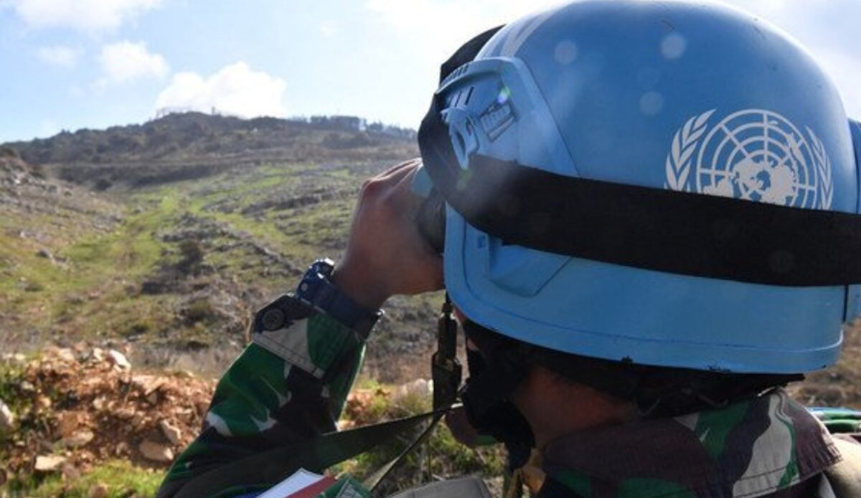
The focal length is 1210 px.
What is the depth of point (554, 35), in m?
0.867
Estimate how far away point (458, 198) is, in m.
0.882
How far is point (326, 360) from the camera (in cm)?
101.3
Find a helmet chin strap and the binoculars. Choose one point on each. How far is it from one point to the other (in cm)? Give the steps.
Helmet chin strap: at (496, 392), depth ≈ 86.6 cm
Binoculars: at (430, 211), depth ≈ 95.6 cm
Gap in the image plane ≈ 14.2 cm
Depth gap = 95.6 - 86.6 = 9.0 cm
Distance = √(gap in the image plane² + depth gap²) = √(14.2² + 9.0²) = 16.8 cm
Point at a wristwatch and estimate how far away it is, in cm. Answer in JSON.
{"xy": [334, 299], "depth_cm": 102.2}
